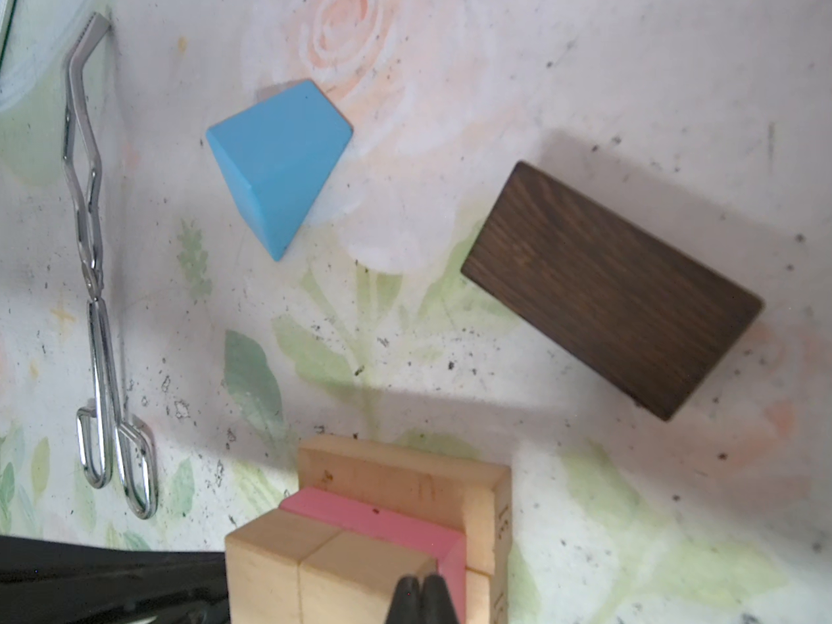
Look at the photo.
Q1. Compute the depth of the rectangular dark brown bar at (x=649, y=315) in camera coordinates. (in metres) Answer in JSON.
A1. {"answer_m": 0.096}

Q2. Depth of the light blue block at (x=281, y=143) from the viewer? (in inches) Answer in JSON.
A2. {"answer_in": 5.6}

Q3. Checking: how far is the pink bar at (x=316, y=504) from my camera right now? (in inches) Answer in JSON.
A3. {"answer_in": 5.5}

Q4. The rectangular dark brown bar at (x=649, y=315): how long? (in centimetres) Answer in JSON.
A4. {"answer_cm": 5.8}

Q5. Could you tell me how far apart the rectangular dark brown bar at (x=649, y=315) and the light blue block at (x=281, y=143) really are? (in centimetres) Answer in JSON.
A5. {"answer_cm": 11.8}

